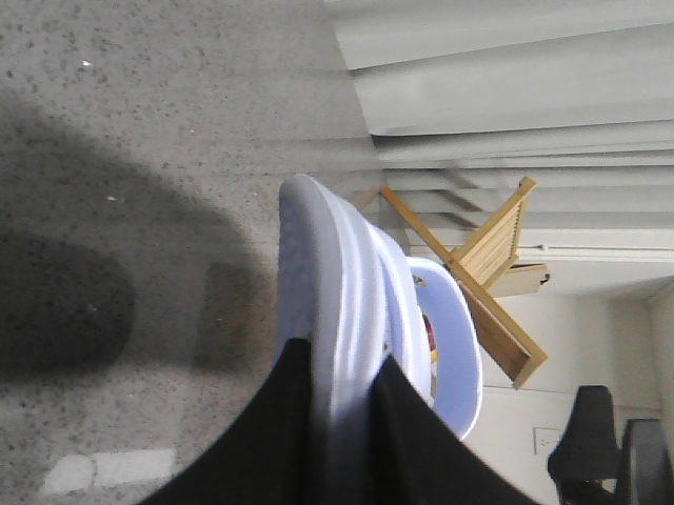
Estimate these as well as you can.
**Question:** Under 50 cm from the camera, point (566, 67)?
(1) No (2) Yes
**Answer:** (1) No

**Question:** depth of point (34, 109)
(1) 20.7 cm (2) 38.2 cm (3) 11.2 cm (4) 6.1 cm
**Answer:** (1) 20.7 cm

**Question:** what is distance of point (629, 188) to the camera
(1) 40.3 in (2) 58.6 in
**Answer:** (1) 40.3 in

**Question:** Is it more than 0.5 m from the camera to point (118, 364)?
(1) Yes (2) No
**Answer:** (2) No

